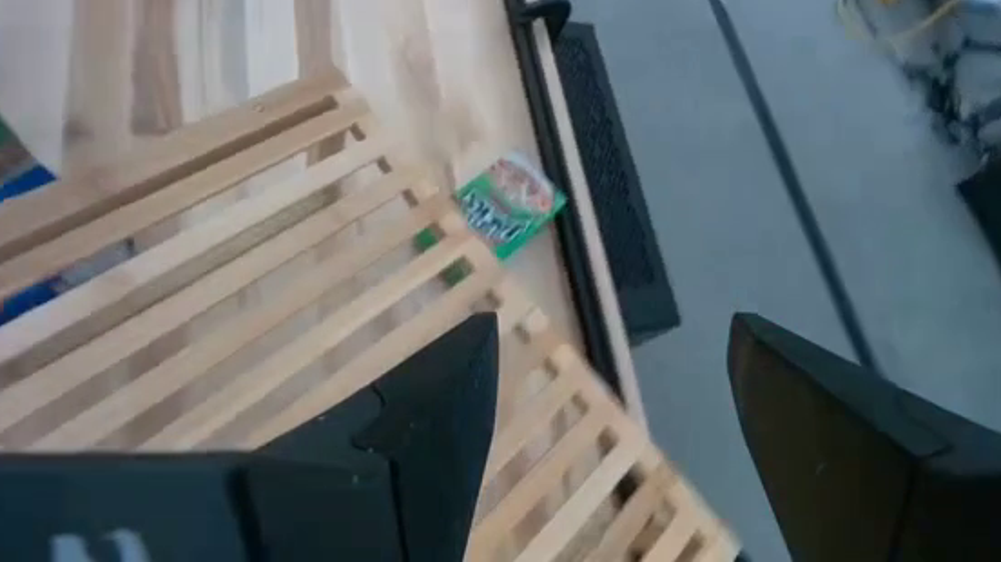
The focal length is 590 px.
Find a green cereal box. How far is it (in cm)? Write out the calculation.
Location: (512, 200)
Opposite edges: (482, 175), (536, 231)
Size in pixels = sqrt((536 - 482)^2 + (231 - 175)^2) = 78 px
Real size: about 7.1 cm
Distance from the camera = focal length * real size / size in pixels = 590 * 7.1 / 78 = 53.7 cm
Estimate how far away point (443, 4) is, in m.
0.648
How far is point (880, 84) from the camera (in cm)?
246.6
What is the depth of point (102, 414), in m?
0.262
